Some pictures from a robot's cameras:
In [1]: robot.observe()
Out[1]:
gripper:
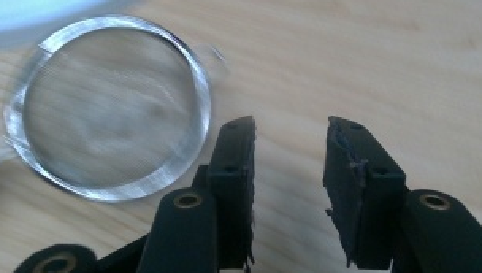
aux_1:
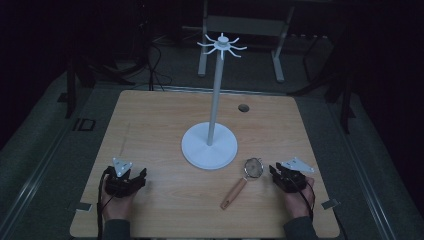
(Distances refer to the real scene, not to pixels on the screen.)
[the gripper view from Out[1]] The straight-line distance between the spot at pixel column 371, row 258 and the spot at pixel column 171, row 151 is 10 cm.
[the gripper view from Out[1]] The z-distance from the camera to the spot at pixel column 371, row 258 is 8 cm.
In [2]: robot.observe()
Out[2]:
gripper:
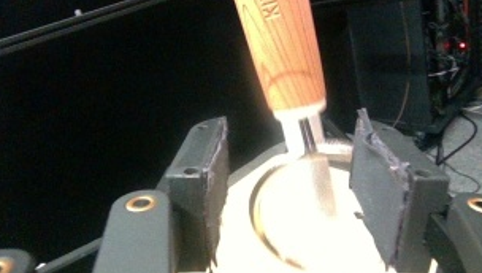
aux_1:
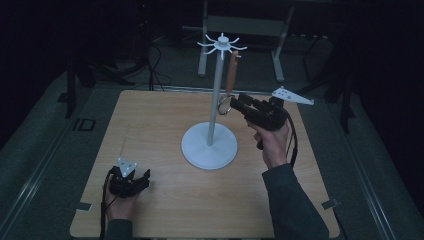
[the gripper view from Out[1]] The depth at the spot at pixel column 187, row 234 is 6 cm.
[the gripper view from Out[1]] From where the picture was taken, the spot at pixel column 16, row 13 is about 18 cm away.
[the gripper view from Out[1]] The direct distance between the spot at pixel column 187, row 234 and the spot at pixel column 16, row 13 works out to 17 cm.
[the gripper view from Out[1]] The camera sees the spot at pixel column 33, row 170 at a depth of 14 cm.
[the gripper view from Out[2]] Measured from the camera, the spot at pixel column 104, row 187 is 115 cm away.
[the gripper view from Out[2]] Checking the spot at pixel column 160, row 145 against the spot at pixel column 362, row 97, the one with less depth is the spot at pixel column 160, row 145.
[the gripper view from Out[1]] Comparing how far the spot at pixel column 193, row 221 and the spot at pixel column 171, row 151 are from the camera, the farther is the spot at pixel column 171, row 151.
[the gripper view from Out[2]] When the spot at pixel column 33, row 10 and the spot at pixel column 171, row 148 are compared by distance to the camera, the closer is the spot at pixel column 33, row 10.
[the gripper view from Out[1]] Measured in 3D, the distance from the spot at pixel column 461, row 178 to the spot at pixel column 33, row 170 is 18 cm.
